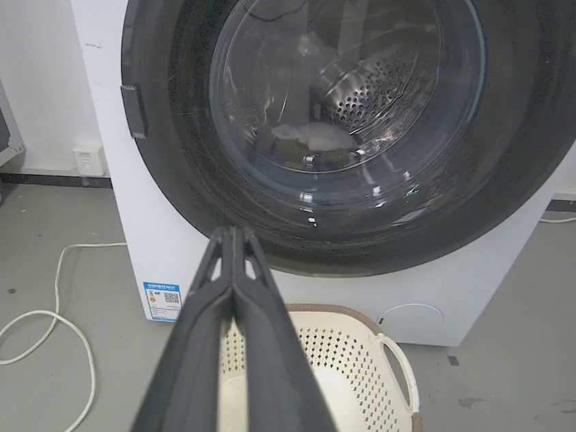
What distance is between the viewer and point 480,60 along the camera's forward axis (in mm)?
390

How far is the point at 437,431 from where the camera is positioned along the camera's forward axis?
0.575m

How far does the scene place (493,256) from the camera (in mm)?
542

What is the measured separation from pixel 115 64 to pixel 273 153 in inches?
9.10

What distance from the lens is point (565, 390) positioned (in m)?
0.657

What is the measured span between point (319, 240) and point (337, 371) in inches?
11.15

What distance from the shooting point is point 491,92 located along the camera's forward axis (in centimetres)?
38.3

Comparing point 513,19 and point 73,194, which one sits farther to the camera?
point 73,194

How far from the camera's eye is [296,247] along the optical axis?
0.479 metres

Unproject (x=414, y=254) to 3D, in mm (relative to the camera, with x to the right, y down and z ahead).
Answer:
(168, 53, 477)

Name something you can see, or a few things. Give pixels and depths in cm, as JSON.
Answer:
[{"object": "door", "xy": [349, 94], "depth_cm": 43.5}]

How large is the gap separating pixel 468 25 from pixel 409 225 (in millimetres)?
233

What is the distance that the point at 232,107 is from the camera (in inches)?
16.89

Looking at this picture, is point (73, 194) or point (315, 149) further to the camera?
point (73, 194)

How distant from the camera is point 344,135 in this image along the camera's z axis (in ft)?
1.528

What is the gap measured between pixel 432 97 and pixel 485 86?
6.2 cm

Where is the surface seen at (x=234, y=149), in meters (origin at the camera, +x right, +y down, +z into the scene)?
(-0.075, -0.092, 0.456)

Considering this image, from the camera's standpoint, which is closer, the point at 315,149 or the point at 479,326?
the point at 315,149
